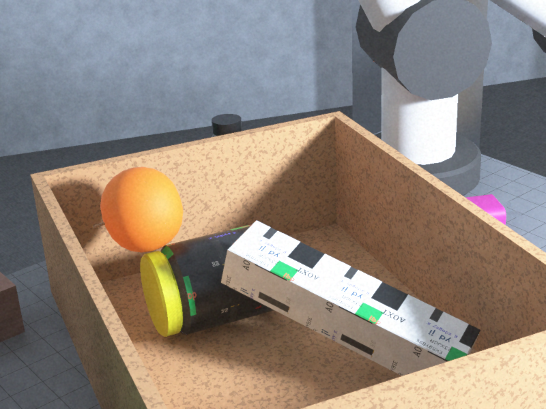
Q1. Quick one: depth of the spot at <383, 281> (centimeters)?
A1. It's roughly 85.2 centimetres from the lens.

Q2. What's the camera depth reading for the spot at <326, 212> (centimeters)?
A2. The spot at <326, 212> sits about 94.4 centimetres away.

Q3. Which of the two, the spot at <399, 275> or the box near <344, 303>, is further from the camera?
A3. Probably the spot at <399, 275>.

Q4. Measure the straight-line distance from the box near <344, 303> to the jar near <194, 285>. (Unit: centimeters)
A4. 12.9 centimetres or so.

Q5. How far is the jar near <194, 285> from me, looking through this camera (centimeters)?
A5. Close to 74.8 centimetres.

